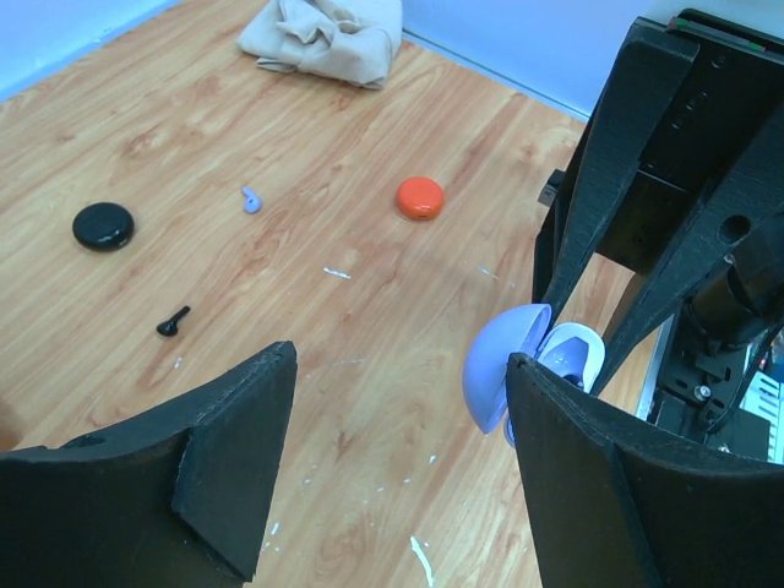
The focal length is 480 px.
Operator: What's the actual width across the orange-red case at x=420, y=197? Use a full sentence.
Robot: The physical width of the orange-red case at x=420, y=197 comes out to 5.1 centimeters.
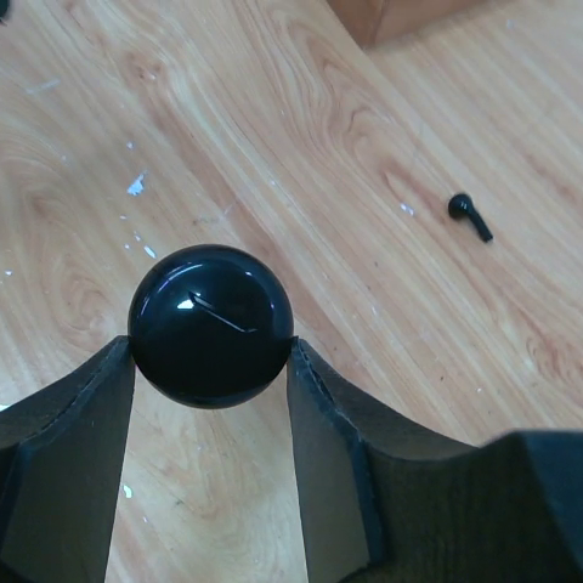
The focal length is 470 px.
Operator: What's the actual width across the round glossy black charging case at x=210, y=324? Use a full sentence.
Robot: The physical width of the round glossy black charging case at x=210, y=324 comes out to 4.7 centimeters.
